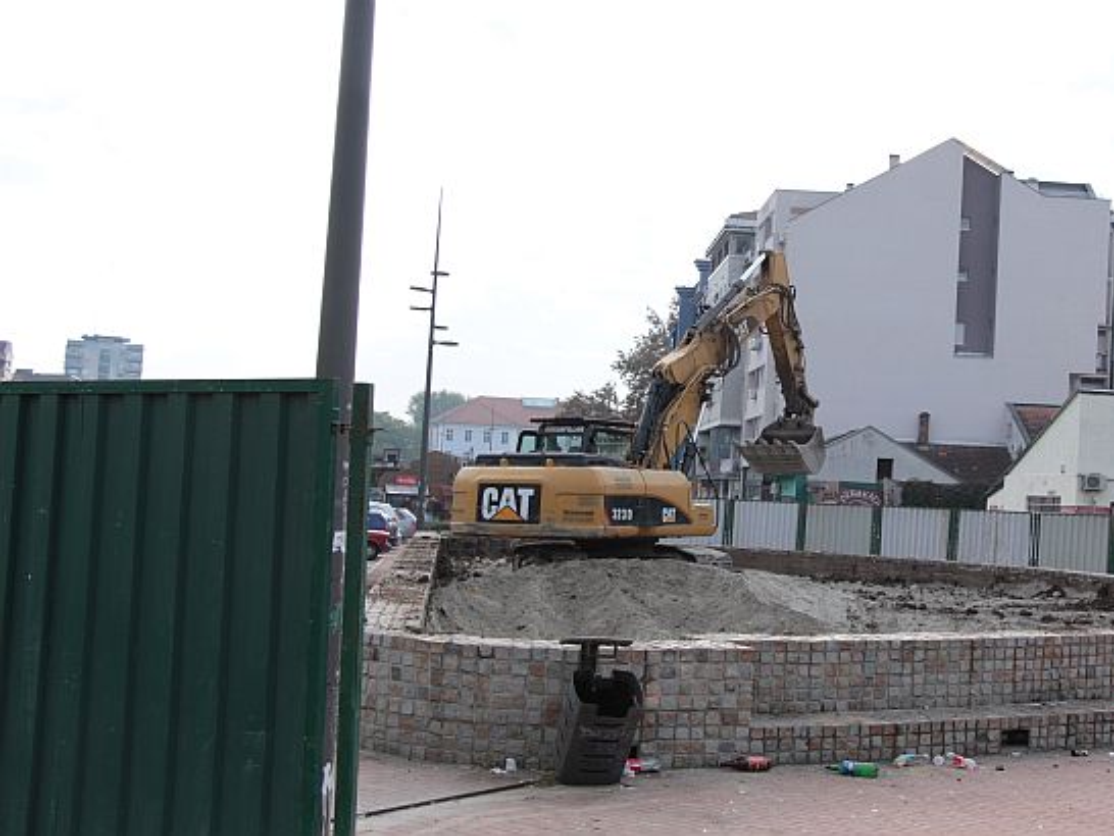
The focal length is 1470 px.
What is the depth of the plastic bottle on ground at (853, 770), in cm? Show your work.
Edge pixels: (827, 766), (879, 771)
Actual span ≈ 32.7 cm
Span in pixels = √((879 - 827)² + (771 - 766)²) = 52 px
Depth = focal length × actual span / span in pixels = 1470 × 32.7 / 52 = 924.4 cm
